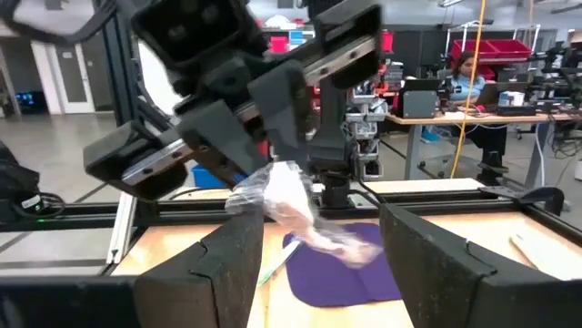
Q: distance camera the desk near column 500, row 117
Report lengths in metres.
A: Looks like 2.110 metres.
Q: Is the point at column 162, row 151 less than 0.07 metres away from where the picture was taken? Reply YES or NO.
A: NO
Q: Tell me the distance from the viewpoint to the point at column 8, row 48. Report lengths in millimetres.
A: The camera is 4473 millimetres from the point at column 8, row 48.
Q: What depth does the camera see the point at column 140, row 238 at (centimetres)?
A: Close to 51.2 centimetres.
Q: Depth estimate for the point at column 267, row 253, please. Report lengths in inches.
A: 18.3 inches from the camera.
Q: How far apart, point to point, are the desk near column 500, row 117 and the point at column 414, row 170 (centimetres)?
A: My estimate is 74.2 centimetres.
